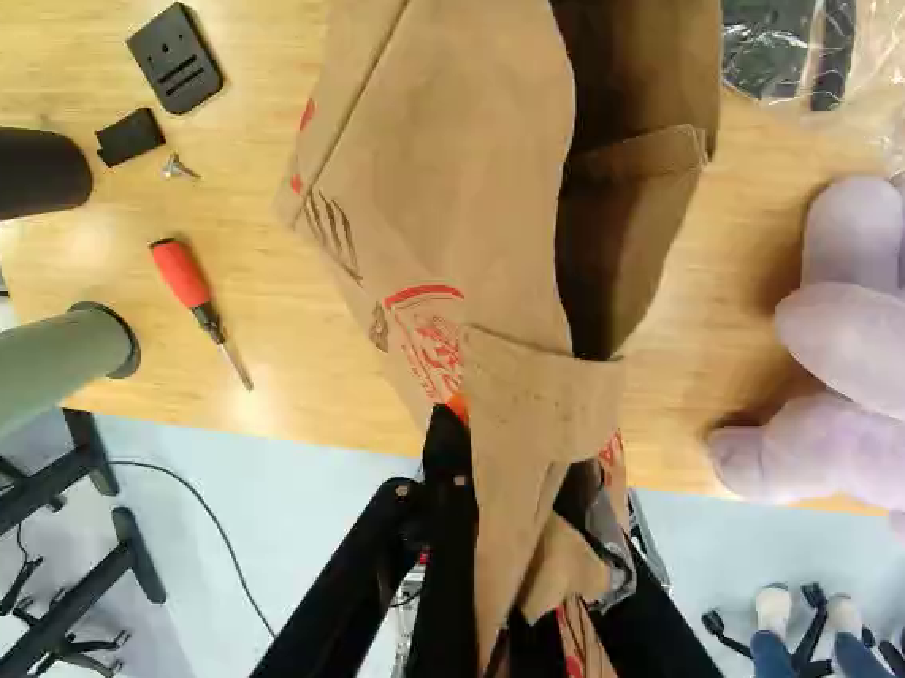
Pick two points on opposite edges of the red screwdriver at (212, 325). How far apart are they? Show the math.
Physical size ≈ 17.1 cm
Edges: (162, 241), (251, 389)
Size in pixels = √((251 - 162)² + (389 - 241)²) = 173 px
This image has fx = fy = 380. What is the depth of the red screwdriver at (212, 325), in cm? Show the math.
Depth = focal length · physical size / size in pixels = 380 · 17.1 / 173 = 37.6 cm
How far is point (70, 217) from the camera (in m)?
0.368
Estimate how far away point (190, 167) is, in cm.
34.0
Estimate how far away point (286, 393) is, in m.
0.423
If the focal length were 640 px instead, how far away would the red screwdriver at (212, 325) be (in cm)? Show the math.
Depth = focal length · physical size / size in pixels = 640 · 17.1 / 173 = 63.3 cm
